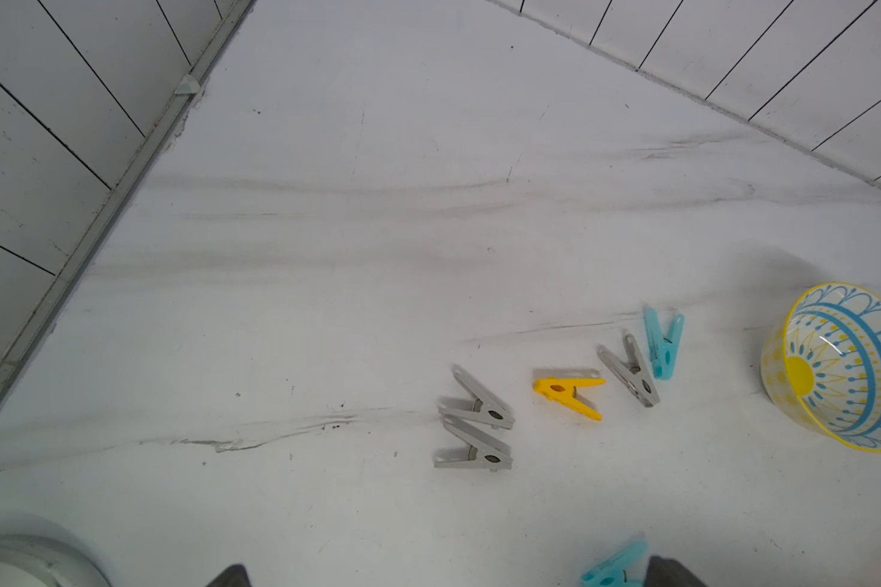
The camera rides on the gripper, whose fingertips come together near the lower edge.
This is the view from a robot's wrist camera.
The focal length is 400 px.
Seen from the wrist camera, the bowl @ x=841, y=369 is offset from the fingertips by 0.342 meters to the right.
The gripper's remaining advance to be level with the bowl @ x=841, y=369 is 0.234 meters.
